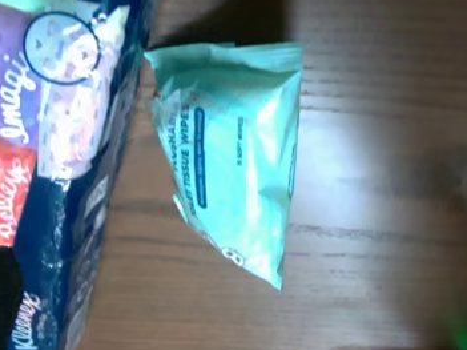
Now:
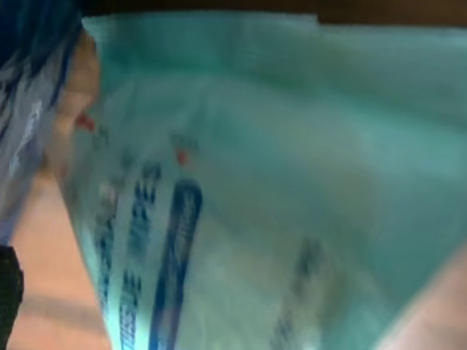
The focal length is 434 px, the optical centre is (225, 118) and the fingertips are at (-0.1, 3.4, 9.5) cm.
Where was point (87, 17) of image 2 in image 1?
[146, 51]
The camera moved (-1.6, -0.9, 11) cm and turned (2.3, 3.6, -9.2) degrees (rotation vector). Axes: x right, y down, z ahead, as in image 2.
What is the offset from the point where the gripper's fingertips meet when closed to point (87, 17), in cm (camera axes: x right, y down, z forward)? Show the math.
Same point in image 1: (146, 51)
Lens distortion: small
Without the rotation = (146, 51) rotated by (-2.3, -3.6, 9.2) degrees = (129, 54)
Disparity in x = 129 - 87 = 42 px
Pixels from centre = 129 - 225 = -96 px
Depth = (focal length * move right - pixels from centre * move ahead) / disparity = (434 * (-1.6) - (-96) * 11) / 42 = (-694.4 - (-1056)) / 42 = 361.6 / 42 = 8.6 cm
Right of the camera = (x - centre x) * depth / focal length = (87 - 225) * 8.6 / 434 = -2.7 cm
Down from the camera = (y - centre y) * depth / focal length = (17 - 118) * 8.6 / 434 = -2.0 cm
From the fingertips = (right, down, depth) - fingertips = (-2.7, -2.0, 8.6) - (-0.1, 3.4, 9.5) = (-2.6, -5.4, -0.9) cm
Would the fingertips close on that exact spot? no
